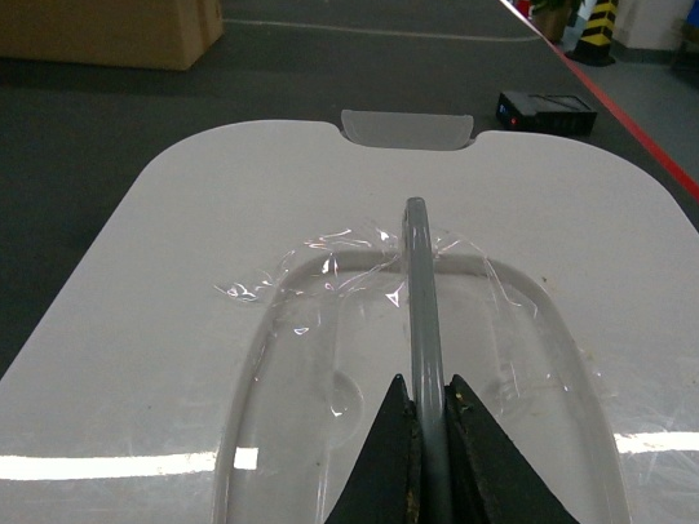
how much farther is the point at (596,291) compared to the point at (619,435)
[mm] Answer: ~40 mm
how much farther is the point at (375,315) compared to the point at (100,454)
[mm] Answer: ~36 mm
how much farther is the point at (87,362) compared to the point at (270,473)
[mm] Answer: ~22 mm
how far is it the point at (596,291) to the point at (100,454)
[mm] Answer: ~152 mm
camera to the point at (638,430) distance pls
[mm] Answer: ~129 mm
